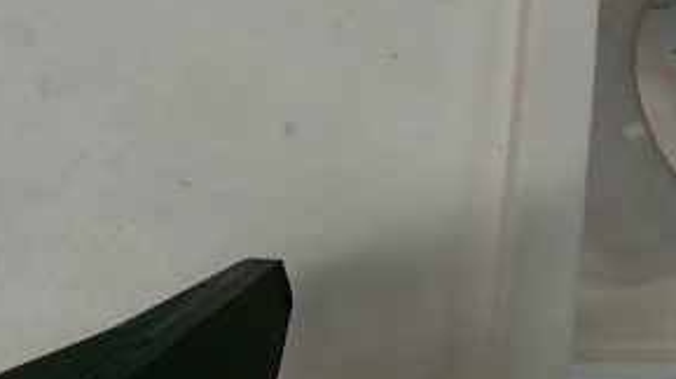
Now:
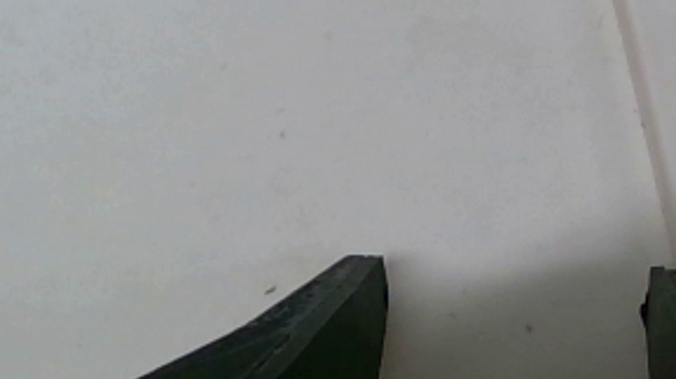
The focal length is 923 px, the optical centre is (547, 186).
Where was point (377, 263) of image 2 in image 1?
moved
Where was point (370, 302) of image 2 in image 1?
on the gripper
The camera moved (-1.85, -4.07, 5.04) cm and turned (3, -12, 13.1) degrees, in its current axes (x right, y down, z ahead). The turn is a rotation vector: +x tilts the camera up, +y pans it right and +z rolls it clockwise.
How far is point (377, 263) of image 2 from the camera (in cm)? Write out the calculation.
In image 1: it moved, so can't triangulate
Depth ≈ 14.9 cm
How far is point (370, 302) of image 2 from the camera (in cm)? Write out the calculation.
In image 1: it moves with the camera, so can't triangulate
Depth ≈ 14.2 cm
